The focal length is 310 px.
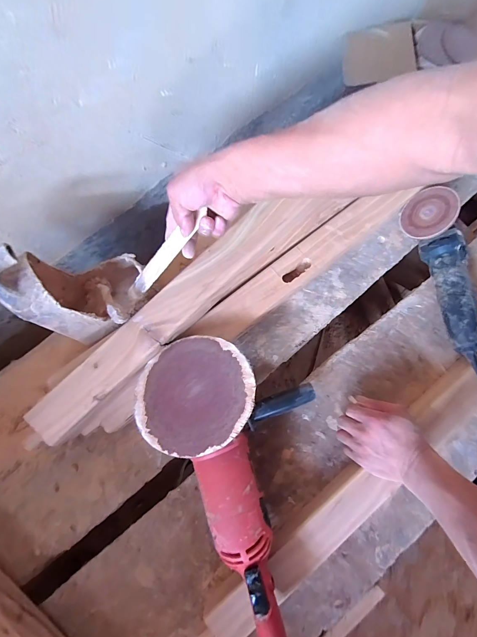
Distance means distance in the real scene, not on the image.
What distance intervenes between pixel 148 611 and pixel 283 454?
31.4cm

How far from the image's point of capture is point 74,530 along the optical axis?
495mm

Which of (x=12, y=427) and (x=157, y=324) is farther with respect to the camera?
(x=12, y=427)

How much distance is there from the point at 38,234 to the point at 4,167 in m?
0.127

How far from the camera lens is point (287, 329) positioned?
0.562m

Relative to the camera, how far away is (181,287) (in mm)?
477

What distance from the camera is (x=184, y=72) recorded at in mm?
470

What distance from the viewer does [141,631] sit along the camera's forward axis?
1.490ft

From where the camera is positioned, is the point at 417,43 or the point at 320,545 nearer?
the point at 320,545

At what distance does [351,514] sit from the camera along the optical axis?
432mm

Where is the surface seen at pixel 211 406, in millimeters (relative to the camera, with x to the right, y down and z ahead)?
(-36, 125, 427)

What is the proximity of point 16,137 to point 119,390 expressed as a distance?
33.1 centimetres

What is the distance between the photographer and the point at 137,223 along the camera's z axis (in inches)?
26.09

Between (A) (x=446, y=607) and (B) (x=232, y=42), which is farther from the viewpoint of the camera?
(A) (x=446, y=607)

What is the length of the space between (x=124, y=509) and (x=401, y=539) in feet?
1.493

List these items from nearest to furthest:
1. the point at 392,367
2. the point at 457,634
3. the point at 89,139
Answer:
the point at 89,139 → the point at 392,367 → the point at 457,634

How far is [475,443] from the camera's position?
498 millimetres

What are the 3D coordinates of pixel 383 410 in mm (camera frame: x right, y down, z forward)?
(219, 142, 445)

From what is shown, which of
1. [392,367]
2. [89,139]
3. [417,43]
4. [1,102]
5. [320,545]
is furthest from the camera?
[417,43]

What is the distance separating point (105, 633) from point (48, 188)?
0.670 m

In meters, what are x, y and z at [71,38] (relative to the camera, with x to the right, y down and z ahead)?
(-0.174, -0.292, 0.365)

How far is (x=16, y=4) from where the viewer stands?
31.9cm

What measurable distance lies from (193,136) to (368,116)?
0.380 m
